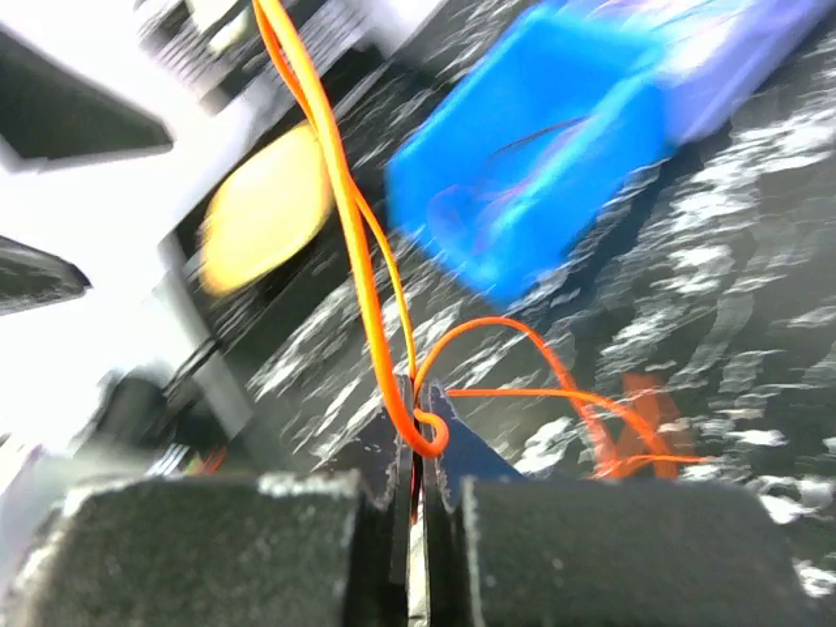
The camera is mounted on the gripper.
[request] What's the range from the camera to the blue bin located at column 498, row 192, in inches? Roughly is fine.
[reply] 21 inches
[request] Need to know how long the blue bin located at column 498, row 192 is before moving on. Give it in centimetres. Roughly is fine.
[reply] 26 centimetres
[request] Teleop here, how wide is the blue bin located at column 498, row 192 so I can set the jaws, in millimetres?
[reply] 170 millimetres
